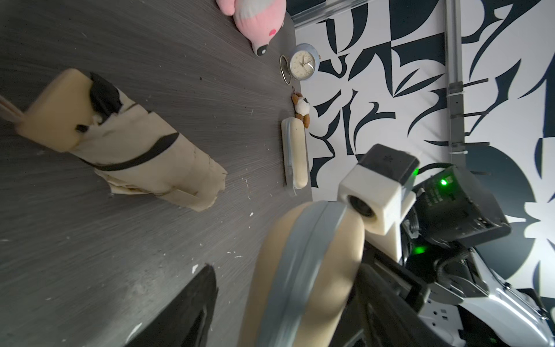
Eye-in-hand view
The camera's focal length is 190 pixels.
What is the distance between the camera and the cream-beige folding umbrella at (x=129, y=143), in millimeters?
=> 152 millimeters
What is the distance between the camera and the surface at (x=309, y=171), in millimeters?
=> 775 millimeters
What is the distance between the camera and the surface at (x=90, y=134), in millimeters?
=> 136 millimeters
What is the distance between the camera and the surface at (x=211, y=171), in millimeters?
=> 231 millimeters
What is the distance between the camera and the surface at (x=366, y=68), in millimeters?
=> 656 millimeters
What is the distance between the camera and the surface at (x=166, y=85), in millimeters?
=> 236 millimeters
